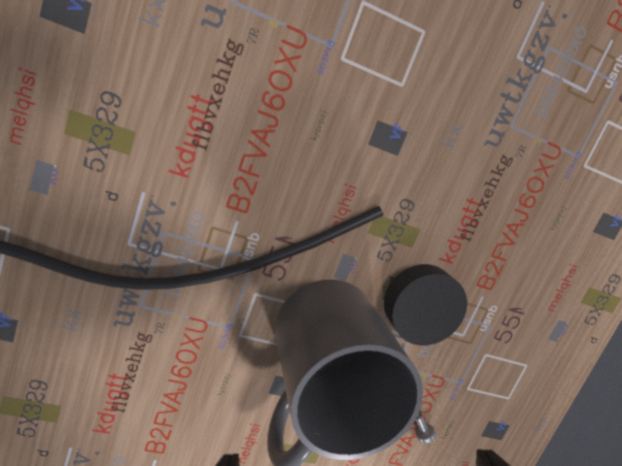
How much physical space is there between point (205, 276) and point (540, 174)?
0.729ft

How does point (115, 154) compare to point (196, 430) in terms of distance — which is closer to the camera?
point (115, 154)

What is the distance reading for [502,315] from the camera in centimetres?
31.0

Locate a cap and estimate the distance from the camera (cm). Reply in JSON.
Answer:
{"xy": [425, 304], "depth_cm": 27.5}

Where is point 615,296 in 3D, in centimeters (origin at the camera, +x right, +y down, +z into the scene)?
(22.8, 4.8, 32.4)

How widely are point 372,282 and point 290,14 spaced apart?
165mm

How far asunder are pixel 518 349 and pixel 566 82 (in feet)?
0.619

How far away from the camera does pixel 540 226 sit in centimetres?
29.4

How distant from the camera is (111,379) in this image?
27.1cm

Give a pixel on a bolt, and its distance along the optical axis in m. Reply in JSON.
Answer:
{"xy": [424, 430], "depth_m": 0.317}

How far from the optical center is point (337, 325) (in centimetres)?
22.3

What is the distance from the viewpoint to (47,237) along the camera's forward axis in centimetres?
23.8

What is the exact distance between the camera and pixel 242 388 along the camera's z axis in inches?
11.41

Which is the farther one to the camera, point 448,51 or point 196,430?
point 196,430

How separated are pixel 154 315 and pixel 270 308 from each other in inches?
2.78

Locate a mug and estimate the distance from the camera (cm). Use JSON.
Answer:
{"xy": [346, 387], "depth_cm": 27.3}

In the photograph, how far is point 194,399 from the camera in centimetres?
28.6

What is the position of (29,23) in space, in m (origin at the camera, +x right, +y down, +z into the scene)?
(-0.135, -0.100, 0.207)

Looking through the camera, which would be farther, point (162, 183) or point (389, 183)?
point (389, 183)

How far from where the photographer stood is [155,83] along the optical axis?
0.225 meters
